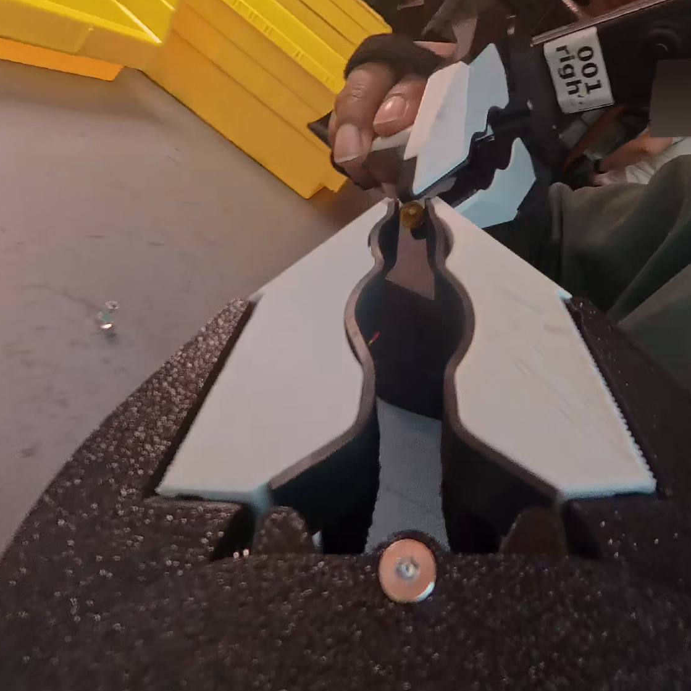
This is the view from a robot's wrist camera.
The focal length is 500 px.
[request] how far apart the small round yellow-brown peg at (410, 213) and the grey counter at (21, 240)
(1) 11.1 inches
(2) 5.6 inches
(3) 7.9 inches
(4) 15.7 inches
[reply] 3
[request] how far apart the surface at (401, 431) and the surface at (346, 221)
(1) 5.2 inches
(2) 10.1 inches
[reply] 2
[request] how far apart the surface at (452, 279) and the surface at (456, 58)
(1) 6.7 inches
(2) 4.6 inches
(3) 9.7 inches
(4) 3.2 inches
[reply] 2
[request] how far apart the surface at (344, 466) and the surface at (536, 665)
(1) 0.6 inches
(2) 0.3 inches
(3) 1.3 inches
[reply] 3
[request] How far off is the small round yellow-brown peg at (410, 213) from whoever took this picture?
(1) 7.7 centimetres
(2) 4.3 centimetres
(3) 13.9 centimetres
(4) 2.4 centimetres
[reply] 3
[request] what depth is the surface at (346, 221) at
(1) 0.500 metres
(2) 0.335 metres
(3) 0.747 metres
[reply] 1
